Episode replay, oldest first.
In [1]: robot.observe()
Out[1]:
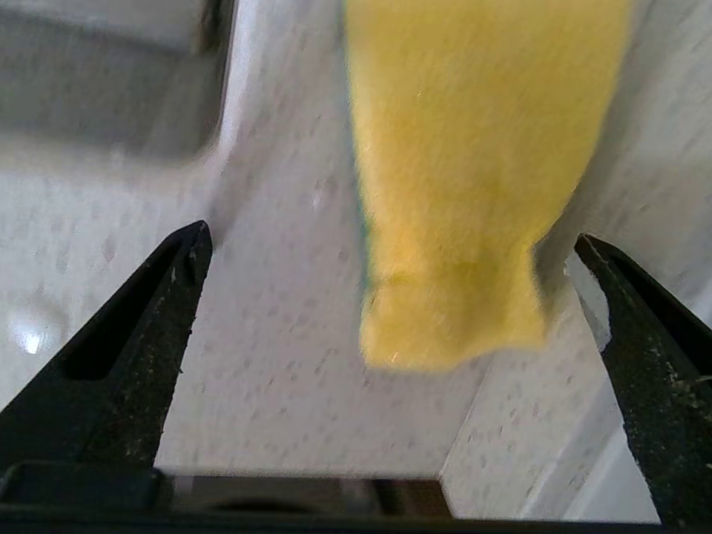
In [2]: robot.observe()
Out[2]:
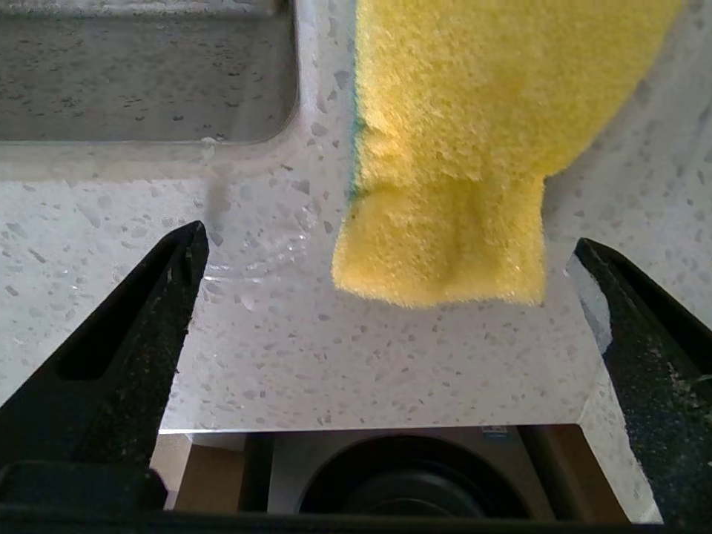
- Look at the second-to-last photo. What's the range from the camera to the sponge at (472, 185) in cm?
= 11.2
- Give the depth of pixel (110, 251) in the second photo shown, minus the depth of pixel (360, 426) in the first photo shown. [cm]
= -3.6
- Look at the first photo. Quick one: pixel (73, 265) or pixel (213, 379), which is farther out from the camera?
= pixel (213, 379)
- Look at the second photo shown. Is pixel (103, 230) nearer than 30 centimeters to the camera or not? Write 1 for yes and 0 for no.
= 1
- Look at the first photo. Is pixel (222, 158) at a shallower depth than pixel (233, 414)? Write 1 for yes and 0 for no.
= 1
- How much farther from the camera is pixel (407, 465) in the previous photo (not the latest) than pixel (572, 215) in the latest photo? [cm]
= 4.4
